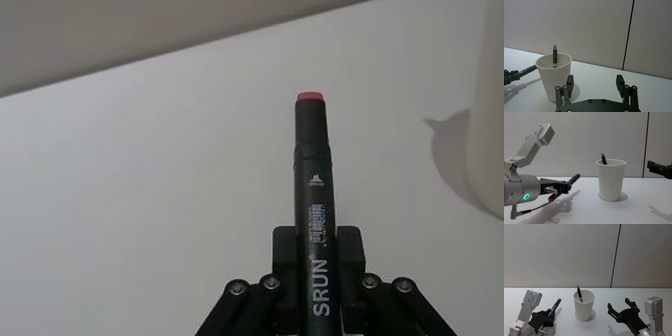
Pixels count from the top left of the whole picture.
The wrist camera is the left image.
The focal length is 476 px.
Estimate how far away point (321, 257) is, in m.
0.165
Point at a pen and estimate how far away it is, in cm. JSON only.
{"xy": [312, 190], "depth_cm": 17.9}
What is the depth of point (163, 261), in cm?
22.5
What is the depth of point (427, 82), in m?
0.319
